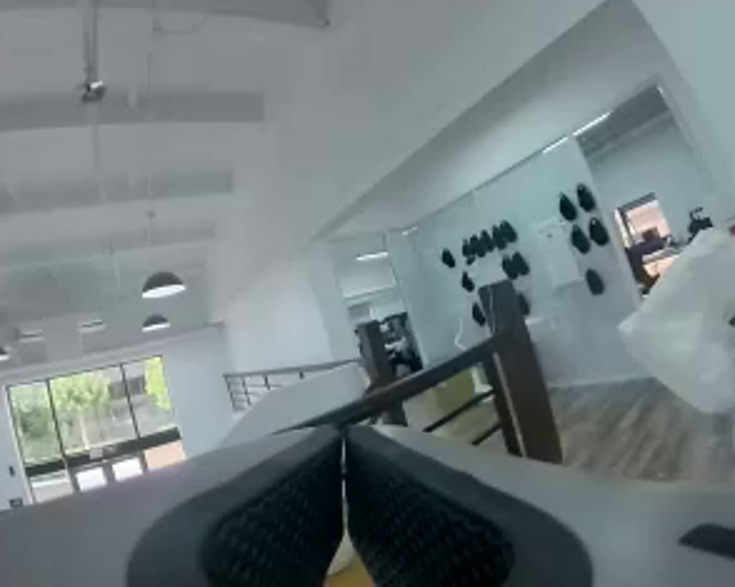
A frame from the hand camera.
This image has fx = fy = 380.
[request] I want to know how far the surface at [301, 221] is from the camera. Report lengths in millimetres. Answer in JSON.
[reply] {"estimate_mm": 3352}
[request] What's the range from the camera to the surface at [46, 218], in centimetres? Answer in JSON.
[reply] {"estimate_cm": 367}
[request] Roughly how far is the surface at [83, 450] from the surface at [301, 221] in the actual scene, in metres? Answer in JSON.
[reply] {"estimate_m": 6.67}
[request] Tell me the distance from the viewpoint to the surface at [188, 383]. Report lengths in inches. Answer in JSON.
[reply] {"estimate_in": 263}
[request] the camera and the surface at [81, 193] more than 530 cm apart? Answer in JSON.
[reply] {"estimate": false}
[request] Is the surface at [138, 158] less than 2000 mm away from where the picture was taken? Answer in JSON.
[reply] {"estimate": false}
